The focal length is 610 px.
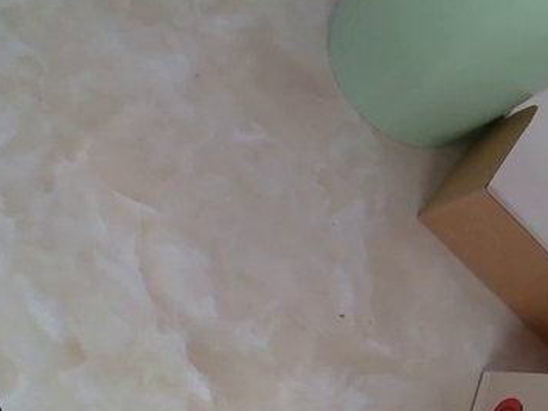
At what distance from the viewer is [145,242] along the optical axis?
0.878ft

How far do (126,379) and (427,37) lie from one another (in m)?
0.19

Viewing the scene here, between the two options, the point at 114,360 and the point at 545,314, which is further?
the point at 545,314

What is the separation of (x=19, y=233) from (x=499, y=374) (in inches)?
8.95

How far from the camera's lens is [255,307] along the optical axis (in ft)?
0.90

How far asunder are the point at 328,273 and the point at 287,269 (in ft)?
0.07

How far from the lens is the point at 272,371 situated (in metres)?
0.27

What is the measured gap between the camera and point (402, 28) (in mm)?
261

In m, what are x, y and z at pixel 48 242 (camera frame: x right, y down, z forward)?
(-0.093, 0.015, 0.255)

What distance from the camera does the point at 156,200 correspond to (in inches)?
10.77

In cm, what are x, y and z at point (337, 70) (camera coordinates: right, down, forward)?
(3.3, -7.0, 31.4)

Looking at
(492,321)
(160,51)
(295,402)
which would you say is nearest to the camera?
(295,402)

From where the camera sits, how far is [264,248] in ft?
0.93

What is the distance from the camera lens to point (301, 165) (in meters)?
0.30

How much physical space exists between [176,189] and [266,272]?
0.181ft

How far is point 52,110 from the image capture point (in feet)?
0.88

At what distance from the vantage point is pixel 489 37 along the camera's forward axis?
23.3 cm

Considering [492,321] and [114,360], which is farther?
[492,321]

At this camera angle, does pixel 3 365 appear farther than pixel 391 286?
No

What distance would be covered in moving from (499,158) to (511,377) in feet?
0.34

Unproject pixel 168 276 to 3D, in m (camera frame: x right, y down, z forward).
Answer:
(-0.045, 0.031, 0.267)

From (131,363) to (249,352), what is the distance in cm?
5.0

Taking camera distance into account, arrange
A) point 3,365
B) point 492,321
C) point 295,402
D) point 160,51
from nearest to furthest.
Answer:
point 3,365 < point 295,402 < point 160,51 < point 492,321
